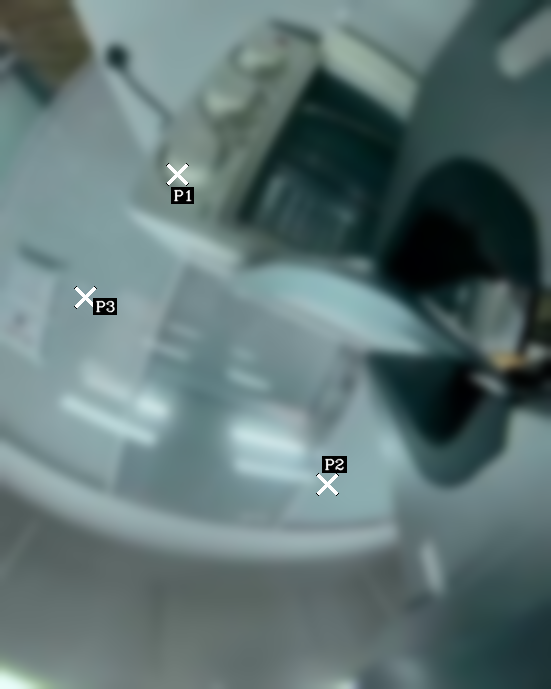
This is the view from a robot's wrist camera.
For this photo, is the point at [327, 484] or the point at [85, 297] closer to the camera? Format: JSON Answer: {"value": "point at [85, 297]"}
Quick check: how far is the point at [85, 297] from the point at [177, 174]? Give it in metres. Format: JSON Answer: {"value_m": 0.994}
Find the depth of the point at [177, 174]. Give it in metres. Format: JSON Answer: {"value_m": 0.121}
